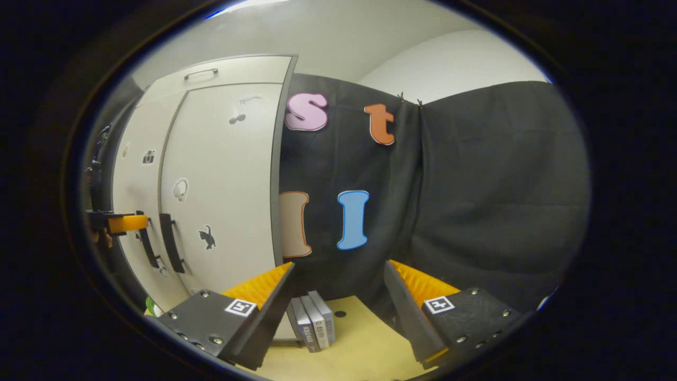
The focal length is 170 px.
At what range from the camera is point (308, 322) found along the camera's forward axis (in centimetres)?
33.9

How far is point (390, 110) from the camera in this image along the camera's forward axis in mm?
791

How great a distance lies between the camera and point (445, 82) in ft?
2.560

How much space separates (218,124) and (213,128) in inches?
0.51

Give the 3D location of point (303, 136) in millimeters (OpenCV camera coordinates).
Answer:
(-148, -267, 644)

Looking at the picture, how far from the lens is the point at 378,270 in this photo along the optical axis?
0.824 metres

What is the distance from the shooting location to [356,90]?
2.366ft

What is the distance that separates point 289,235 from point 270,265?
0.363 meters

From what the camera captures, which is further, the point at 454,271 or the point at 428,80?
the point at 428,80

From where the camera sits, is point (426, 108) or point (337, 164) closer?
point (337, 164)

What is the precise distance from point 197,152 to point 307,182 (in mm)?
456

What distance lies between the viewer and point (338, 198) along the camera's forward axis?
2.346ft

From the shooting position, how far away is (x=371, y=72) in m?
1.565

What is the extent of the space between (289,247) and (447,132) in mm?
1002

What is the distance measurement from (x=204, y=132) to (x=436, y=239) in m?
0.998

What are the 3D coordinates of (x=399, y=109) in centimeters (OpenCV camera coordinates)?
(34.4, -55.4, 81.6)

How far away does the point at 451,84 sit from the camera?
2.410 ft

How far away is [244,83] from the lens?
263 mm

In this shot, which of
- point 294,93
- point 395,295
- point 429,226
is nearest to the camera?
point 395,295

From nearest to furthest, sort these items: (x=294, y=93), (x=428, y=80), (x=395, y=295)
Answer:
(x=395, y=295), (x=294, y=93), (x=428, y=80)

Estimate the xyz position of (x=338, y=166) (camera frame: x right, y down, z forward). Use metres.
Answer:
(-0.003, -0.132, 0.702)

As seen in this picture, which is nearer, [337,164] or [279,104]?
[279,104]

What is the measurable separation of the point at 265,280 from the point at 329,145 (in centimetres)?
65.4
